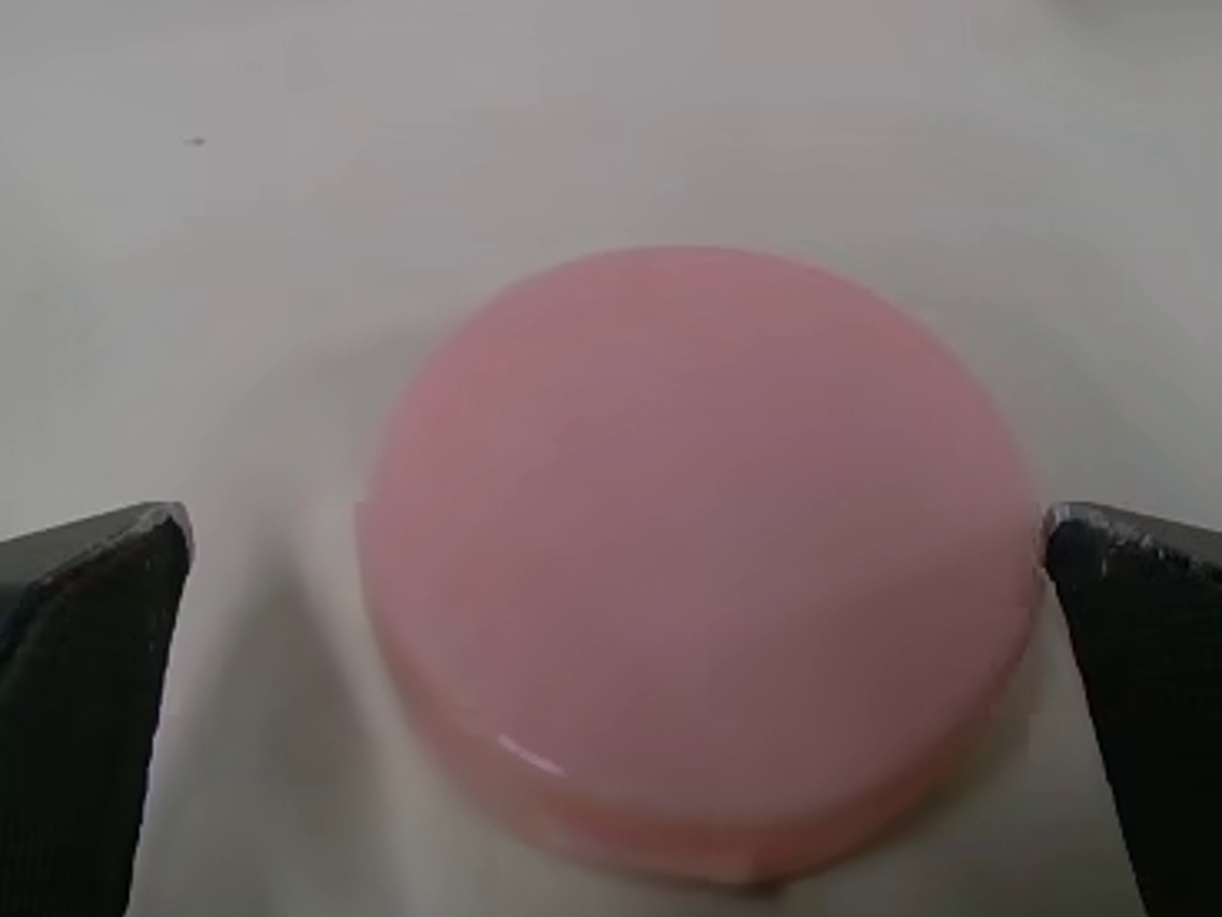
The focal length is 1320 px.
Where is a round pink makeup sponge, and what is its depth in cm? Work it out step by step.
Location: (702, 516)
Opposite edges: (464, 326), (926, 789)
Span in the image = sqrt((926 - 464)^2 + (789 - 326)^2) = 654 px
Real span: about 4.9 cm
Depth = focal length * real span / span in the image = 1320 * 4.9 / 654 = 9.9 cm
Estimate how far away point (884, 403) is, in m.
0.103
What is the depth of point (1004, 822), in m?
0.097
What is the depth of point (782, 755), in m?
0.087
